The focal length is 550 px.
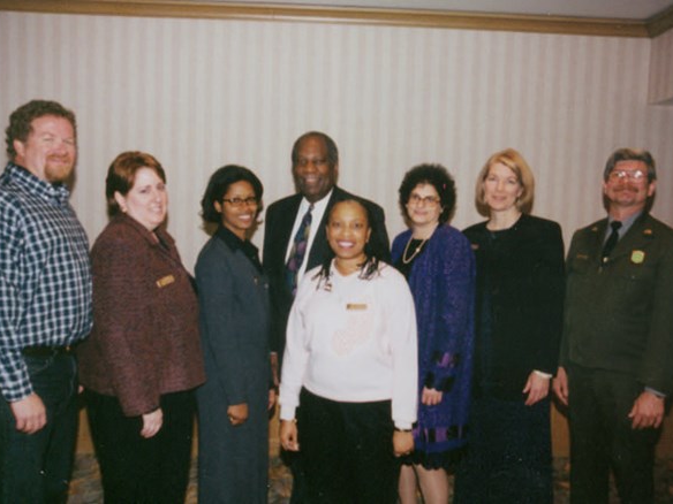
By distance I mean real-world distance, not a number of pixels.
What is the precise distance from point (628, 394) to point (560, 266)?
0.60 metres

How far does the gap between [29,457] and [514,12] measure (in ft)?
11.7

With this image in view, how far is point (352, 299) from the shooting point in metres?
2.04

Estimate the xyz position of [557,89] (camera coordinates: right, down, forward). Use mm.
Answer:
(1479, -1094, 3725)

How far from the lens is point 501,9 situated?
3.53m

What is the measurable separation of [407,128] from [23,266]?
258 cm

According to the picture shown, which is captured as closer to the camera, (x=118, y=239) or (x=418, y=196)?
(x=118, y=239)

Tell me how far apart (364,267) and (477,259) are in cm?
62

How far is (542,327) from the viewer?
2351 millimetres

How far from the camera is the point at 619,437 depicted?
2358 mm

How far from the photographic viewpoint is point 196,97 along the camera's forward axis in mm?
3534

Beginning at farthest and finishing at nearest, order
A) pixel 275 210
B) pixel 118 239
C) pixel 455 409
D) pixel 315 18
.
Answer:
1. pixel 315 18
2. pixel 275 210
3. pixel 455 409
4. pixel 118 239

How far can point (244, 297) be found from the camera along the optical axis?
224 centimetres

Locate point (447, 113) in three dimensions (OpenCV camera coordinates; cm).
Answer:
(74, -93, 369)

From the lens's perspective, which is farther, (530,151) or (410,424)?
(530,151)

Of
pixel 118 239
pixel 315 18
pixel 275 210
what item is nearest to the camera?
pixel 118 239

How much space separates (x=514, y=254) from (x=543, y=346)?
0.41 metres

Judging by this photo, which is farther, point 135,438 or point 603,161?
point 603,161

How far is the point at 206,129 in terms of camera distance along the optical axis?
11.7 feet

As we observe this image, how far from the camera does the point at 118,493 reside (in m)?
1.97

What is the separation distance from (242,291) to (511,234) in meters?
1.17

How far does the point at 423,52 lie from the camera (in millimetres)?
3640

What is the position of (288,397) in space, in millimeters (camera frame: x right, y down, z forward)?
(-186, 566, 2135)
